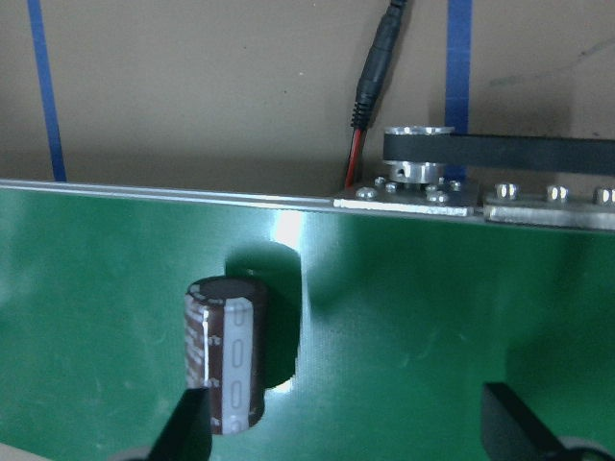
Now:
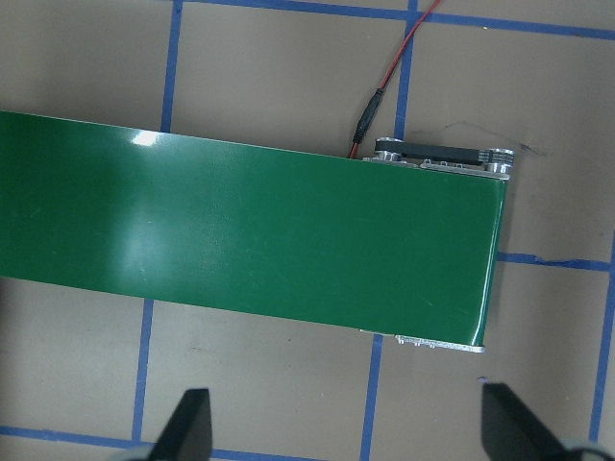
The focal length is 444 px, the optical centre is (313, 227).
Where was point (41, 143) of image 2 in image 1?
out of view
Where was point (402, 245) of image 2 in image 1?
[448, 403]
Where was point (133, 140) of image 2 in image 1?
out of view
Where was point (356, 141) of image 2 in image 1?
[357, 127]
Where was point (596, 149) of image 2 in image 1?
out of view
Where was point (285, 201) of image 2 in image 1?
hidden
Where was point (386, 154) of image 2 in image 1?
[409, 168]
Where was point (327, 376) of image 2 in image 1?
out of view
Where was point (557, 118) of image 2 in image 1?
out of view
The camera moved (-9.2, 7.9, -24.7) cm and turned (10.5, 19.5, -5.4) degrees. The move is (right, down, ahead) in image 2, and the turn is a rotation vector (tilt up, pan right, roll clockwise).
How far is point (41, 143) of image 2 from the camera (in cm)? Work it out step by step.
In image 1: out of view, so can't triangulate
Estimated depth ≈ 40.4 cm
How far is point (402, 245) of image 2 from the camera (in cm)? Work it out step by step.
In image 1: (448, 403)
Lens distortion: small
Corrected for the turn = (448, 403) rotated by (-10.5, -19.5, 5.4) degrees = (276, 503)
Parallax in y = 503 - 245 = 258 px
Pixels from centre = 503 - 227 = 276 px
Depth = (focal length * move down - pixels from centre * move ahead) / parallax = (444 * 7.9 - 276 * (-24.7)) / 258 = (3507.6 - (-6817.2)) / 258 = 10324.8 / 258 = 40.0 cm
